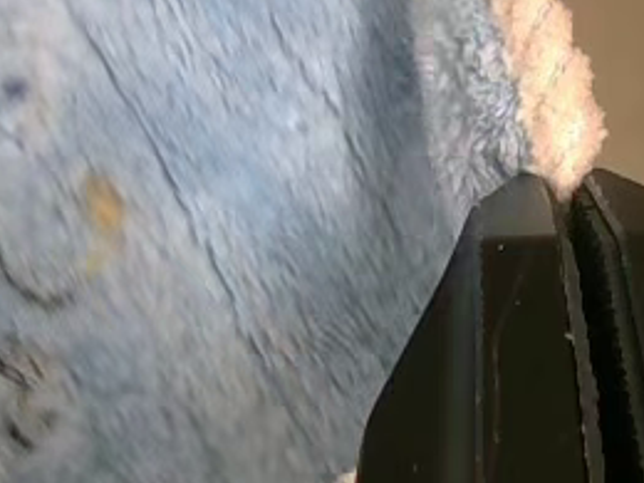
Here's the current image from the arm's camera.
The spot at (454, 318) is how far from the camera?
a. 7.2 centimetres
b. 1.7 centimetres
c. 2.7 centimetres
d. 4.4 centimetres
a
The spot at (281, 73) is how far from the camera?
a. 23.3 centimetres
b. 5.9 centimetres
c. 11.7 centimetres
c
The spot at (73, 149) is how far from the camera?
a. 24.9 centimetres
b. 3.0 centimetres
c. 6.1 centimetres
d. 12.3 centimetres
d
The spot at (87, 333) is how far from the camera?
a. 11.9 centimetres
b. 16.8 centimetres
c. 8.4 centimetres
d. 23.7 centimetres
a
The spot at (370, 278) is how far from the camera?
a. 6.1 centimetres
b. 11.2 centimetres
b
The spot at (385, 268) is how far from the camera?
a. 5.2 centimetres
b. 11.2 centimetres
b
